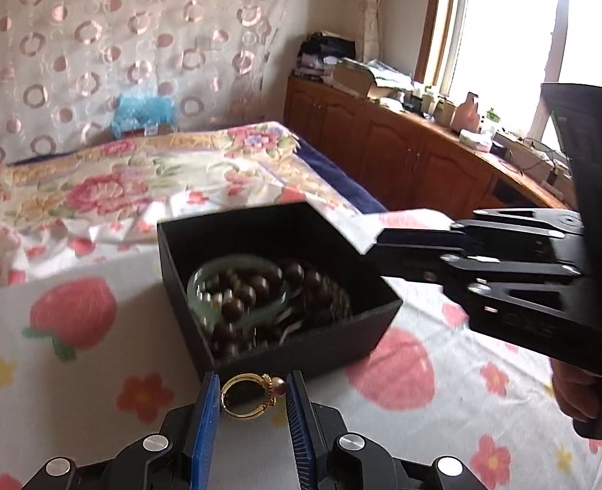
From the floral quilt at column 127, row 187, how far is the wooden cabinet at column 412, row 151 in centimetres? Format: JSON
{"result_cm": 123.0}
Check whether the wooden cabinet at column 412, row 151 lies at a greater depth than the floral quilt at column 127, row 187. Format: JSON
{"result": true}
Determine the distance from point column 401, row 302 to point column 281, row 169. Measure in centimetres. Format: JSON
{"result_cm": 102.0}
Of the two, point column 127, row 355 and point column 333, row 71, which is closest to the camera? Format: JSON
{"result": "point column 127, row 355"}
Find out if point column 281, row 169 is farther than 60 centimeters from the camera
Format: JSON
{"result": true}
